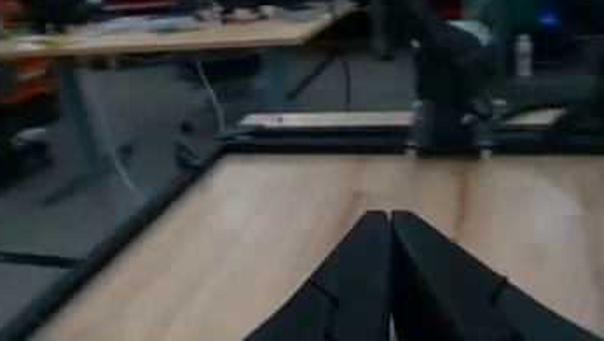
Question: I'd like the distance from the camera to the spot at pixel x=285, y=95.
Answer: 2.68 m.

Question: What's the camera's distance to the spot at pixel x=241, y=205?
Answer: 0.76 m.

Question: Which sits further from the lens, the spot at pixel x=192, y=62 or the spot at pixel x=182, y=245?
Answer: The spot at pixel x=192, y=62.

